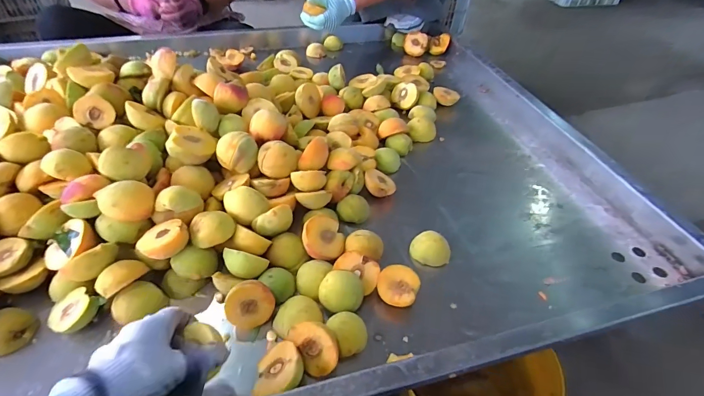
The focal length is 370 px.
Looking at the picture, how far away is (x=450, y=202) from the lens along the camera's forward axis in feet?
2.195

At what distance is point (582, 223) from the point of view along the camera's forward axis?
2.109 ft

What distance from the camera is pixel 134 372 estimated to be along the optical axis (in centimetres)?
31.4

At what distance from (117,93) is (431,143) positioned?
61.6 cm

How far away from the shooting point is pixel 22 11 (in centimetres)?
151.9

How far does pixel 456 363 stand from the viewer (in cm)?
40.9

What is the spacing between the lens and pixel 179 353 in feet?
1.144

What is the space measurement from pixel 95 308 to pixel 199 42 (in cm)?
90.6

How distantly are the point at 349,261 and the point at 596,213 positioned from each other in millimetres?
467

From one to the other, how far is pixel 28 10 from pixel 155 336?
1.872m

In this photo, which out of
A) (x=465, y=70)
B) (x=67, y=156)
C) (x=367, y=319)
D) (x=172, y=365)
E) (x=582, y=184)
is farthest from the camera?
(x=465, y=70)

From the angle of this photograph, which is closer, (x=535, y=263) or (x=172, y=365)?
(x=172, y=365)

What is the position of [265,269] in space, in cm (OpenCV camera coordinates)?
(-12.2, 10.2, 52.8)

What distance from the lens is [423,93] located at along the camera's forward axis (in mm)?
892

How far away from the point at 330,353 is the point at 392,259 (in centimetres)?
19.0

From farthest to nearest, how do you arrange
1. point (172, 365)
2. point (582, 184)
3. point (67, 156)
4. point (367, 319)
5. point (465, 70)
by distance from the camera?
point (465, 70) > point (582, 184) > point (67, 156) > point (367, 319) > point (172, 365)

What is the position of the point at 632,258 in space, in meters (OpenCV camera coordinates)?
(0.450, 0.098, 0.596)

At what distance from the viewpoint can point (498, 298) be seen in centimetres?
53.2

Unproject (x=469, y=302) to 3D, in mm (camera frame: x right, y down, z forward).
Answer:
(166, 148, 525)

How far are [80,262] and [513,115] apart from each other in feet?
2.933

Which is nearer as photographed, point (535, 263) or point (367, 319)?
point (367, 319)

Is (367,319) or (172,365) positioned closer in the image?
(172,365)

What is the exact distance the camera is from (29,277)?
500mm
